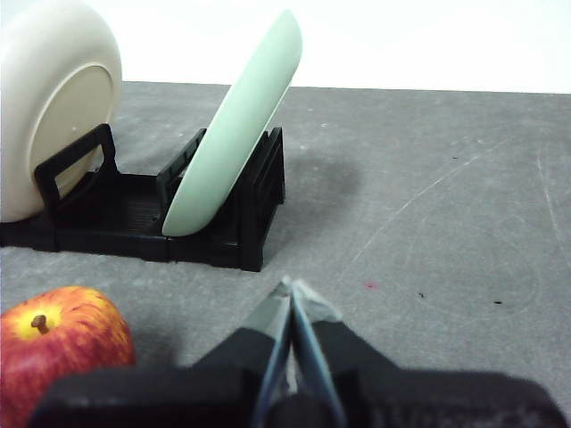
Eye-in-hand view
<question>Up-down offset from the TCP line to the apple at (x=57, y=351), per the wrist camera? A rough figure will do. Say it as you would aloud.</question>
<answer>Two inches down.</answer>
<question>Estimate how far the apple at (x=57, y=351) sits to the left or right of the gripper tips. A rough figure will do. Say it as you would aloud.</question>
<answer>Four inches left.</answer>
